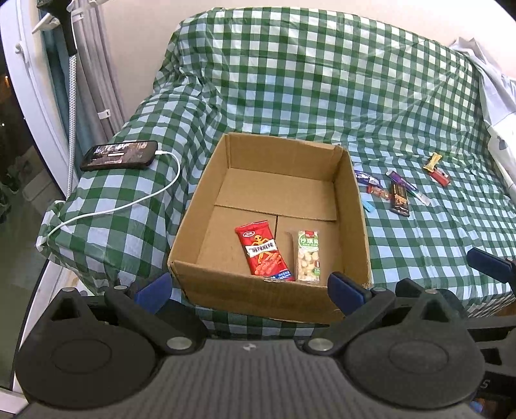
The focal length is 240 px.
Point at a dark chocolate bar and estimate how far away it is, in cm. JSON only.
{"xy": [399, 198], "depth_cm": 54.9}
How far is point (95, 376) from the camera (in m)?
0.038
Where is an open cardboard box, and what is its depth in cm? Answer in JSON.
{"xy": [352, 206], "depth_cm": 41.7}
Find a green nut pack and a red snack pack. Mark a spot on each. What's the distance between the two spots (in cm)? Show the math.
Green nut pack: at (309, 256), depth ≈ 39.7 cm
Red snack pack: at (265, 251), depth ≈ 42.5 cm
Gap across the image ≈ 7.3 cm
Depth gap = 42.5 - 39.7 = 2.8 cm
Straight-line distance = √(gap across the image² + depth gap²) = √(7.3² + 2.8²) = 7.8 cm
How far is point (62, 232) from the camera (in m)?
0.280
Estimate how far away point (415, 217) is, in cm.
52.0
